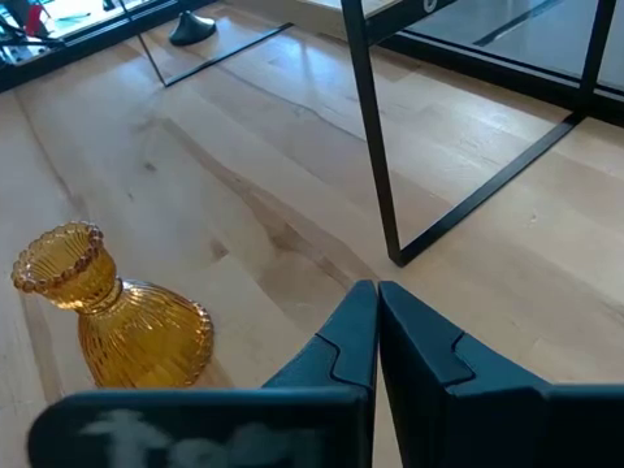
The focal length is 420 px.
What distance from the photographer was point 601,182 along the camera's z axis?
0.265 meters

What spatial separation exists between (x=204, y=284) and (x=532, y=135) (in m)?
0.264

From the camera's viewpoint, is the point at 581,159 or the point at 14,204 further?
the point at 14,204

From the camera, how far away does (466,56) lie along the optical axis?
392 millimetres

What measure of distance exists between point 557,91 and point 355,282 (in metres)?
0.235

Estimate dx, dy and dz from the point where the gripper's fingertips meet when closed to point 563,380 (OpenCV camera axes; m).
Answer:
(0.100, 0.051, 0.082)

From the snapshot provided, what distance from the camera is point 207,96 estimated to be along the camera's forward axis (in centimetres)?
47.4

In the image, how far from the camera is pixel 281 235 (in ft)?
0.984

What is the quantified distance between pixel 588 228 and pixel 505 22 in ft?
0.923

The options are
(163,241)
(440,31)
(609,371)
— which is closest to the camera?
(609,371)

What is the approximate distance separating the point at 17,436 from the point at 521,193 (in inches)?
13.09

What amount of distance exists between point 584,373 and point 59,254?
24.6 cm

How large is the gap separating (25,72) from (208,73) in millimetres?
304

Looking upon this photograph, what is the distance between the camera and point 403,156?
12.97 inches

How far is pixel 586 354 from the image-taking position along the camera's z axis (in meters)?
0.195

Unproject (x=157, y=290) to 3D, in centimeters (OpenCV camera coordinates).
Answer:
(-8.5, 3.1, 24.1)

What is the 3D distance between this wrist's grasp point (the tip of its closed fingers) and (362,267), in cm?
15.7

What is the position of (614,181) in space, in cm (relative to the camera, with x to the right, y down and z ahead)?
(20.0, -3.5, 26.3)

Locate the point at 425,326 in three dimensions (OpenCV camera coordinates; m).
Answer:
(0.021, 0.017, 0.077)

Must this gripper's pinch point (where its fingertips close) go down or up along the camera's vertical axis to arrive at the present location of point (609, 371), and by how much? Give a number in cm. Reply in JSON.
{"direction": "down", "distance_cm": 4.7}

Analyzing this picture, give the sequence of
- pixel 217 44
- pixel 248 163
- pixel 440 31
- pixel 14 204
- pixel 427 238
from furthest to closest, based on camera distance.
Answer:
pixel 217 44
pixel 440 31
pixel 14 204
pixel 248 163
pixel 427 238

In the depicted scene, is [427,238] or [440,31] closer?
[427,238]

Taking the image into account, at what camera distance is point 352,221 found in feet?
0.963

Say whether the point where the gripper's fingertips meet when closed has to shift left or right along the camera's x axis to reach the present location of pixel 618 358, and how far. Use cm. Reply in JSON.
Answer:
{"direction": "right", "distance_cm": 12.8}

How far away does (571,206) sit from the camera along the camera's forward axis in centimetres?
25.8

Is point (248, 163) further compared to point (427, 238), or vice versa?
point (248, 163)

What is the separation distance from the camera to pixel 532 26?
40.5 centimetres
